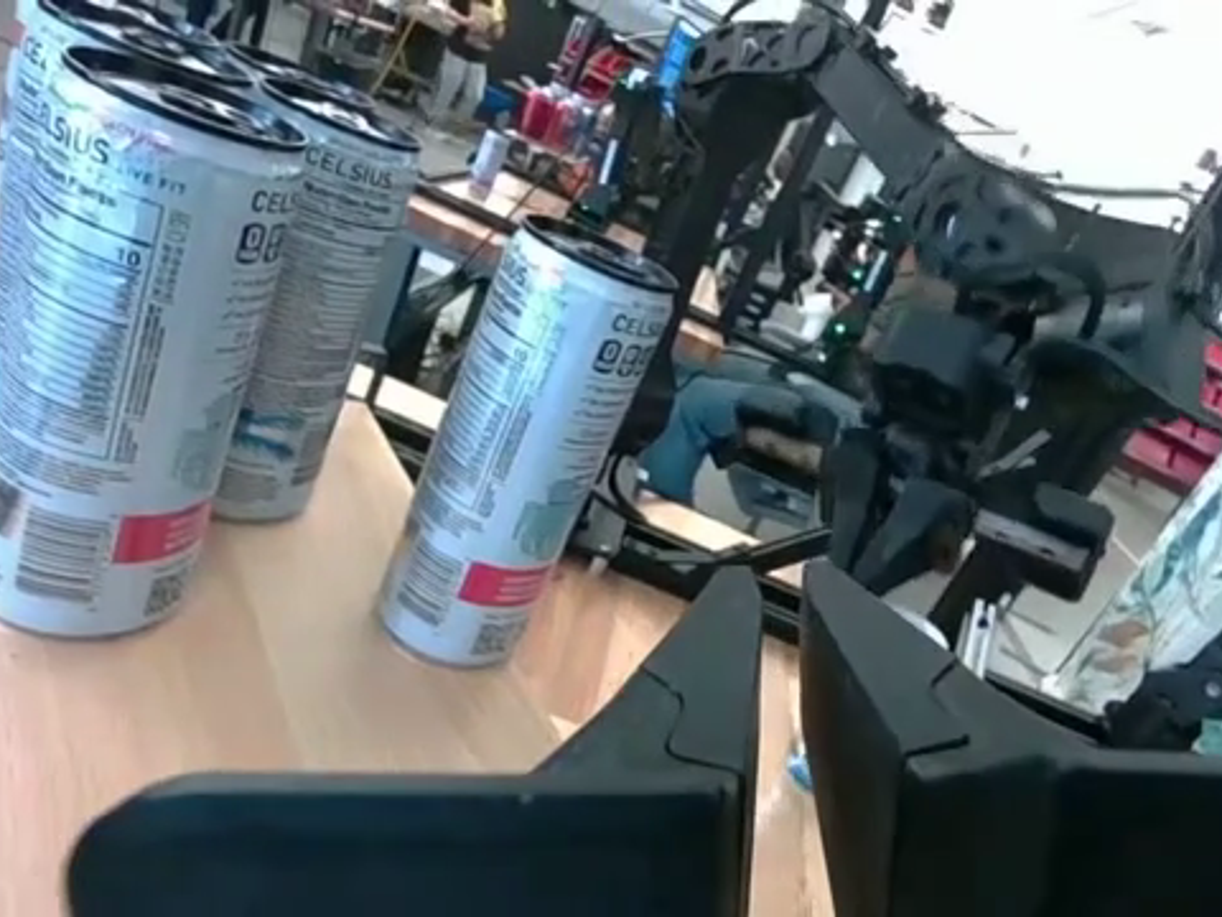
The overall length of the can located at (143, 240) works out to sixteen centimetres.
